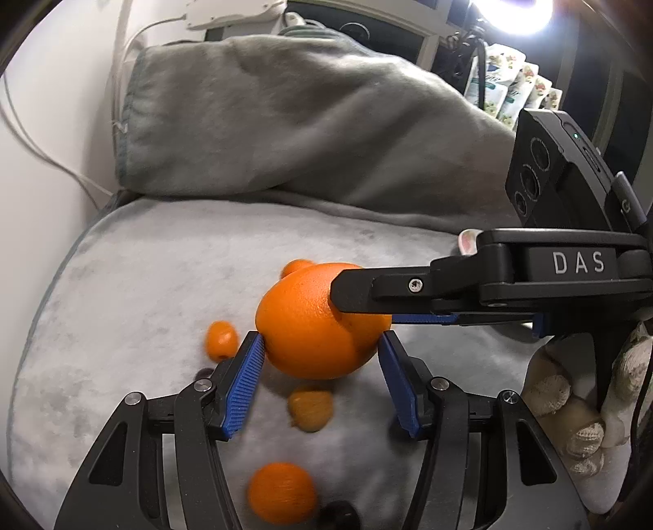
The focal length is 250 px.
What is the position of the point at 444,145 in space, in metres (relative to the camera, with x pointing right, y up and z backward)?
(0.153, 0.157, -0.257)

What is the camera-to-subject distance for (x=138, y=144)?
189mm

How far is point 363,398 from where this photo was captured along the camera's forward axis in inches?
6.04

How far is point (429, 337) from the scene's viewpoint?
0.20 metres

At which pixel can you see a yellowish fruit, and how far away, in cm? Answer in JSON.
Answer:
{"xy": [309, 410], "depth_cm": 12.7}

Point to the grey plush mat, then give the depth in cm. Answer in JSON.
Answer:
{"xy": [143, 285], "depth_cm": 17.3}

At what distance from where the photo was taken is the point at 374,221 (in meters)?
0.32

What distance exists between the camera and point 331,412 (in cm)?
13.3

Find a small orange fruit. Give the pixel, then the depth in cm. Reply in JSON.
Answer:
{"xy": [221, 340], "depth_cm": 14.7}

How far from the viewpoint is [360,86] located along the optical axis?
0.678ft

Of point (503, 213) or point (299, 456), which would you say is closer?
point (299, 456)

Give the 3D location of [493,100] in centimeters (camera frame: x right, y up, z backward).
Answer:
(36.7, 36.5, -34.4)

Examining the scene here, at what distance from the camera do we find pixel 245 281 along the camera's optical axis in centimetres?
20.4

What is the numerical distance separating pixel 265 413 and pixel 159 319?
104 mm

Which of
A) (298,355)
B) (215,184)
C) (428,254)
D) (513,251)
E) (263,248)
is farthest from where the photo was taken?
(428,254)

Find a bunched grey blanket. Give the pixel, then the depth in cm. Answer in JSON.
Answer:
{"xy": [285, 135], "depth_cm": 23.5}

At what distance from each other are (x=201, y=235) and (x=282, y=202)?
0.368ft

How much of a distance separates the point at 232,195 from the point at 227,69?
15.7 cm

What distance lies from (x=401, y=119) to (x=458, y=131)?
0.08m

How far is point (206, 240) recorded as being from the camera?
22.6 cm

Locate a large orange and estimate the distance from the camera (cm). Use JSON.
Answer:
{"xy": [314, 326], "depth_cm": 10.7}

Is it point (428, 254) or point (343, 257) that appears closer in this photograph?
point (343, 257)
